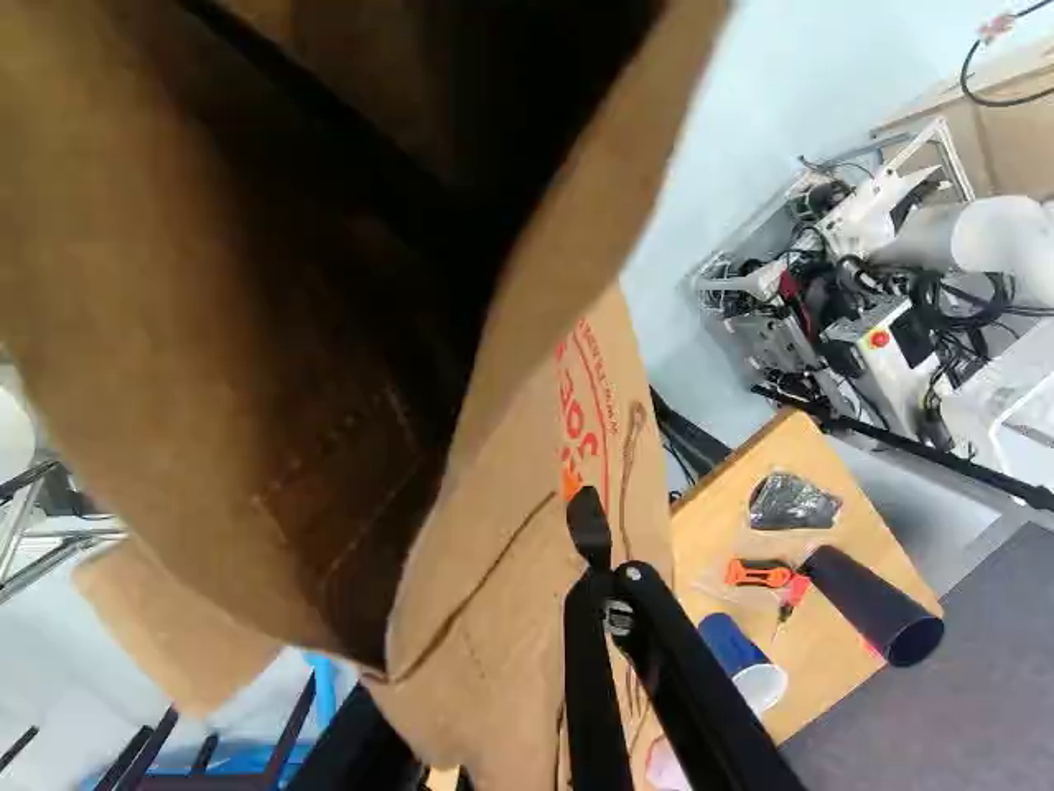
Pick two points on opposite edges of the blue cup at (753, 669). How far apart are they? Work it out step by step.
Physical size: about 16.2 cm
Opposite edges: (713, 613), (776, 702)
Size in the image = sqrt((776 - 713)^2 + (702 - 613)^2) = 109 px
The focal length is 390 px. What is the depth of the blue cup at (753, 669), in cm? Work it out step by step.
Depth = focal length * physical size / size in the image = 390 * 16.2 / 109 = 58.0 cm
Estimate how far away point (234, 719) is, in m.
1.415
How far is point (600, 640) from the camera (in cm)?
10.5
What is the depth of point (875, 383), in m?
0.788
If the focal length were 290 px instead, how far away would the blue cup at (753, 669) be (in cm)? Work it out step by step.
Depth = focal length * physical size / size in the image = 290 * 16.2 / 109 = 43.1 cm
